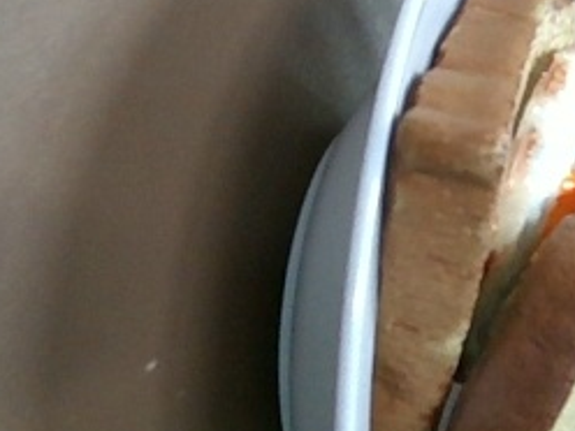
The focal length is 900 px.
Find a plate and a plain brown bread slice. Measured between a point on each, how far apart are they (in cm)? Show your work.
Plate: at (316, 334), depth ≈ 17.7 cm
Plain brown bread slice: at (518, 19), depth ≈ 18.6 cm
Difference in the image plane ≈ 7.6 cm
Depth difference = 18.6 − 17.7 = 0.9 cm
Total distance = √(difference in the image plane² + depth difference²) = √(7.6² + 0.9²) = 7.7 cm
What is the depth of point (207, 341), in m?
0.183
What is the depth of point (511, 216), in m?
0.186
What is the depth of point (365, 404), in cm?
15.7
